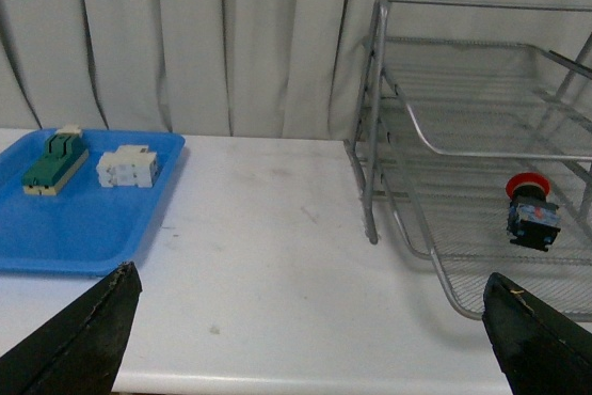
Q: how far are the fingertips from the button at (533,212)? Use m. Digits only.
=> 0.36
